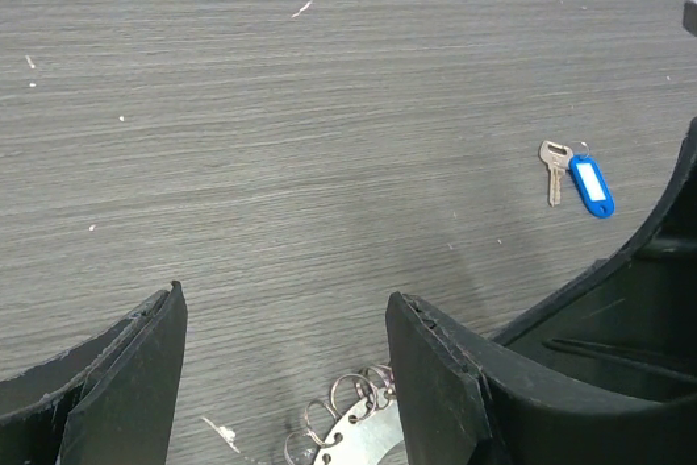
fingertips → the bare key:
28.5 cm
